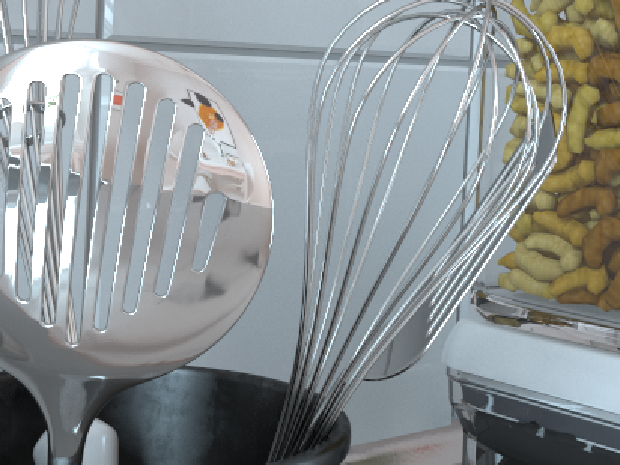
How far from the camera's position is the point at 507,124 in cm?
39

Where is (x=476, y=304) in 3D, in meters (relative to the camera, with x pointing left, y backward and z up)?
(-0.05, -0.40, -0.02)

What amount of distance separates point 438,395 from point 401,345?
12.5 inches

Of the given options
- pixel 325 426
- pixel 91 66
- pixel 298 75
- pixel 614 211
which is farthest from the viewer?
pixel 298 75

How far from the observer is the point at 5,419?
318mm

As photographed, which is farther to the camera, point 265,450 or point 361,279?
point 361,279

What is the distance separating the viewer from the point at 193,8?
48 cm

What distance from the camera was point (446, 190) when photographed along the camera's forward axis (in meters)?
0.58

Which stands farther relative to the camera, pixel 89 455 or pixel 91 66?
pixel 89 455

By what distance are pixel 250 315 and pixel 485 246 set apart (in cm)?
26

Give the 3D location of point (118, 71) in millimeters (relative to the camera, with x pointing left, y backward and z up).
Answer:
(30, -206, 25)

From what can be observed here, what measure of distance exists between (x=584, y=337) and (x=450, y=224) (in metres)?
0.15

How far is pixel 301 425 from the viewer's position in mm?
308

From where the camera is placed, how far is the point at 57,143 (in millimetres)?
343

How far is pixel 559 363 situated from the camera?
0.37 meters

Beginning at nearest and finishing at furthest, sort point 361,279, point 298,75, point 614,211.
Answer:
point 614,211, point 298,75, point 361,279

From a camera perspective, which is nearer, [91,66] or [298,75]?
[91,66]

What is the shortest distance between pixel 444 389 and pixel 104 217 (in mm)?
399

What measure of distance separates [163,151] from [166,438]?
17cm

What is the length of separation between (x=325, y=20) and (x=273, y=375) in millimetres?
140

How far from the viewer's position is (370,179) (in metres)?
0.55

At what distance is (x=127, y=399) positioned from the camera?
0.33 m

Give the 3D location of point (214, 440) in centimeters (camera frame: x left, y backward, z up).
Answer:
(2, -33, -5)
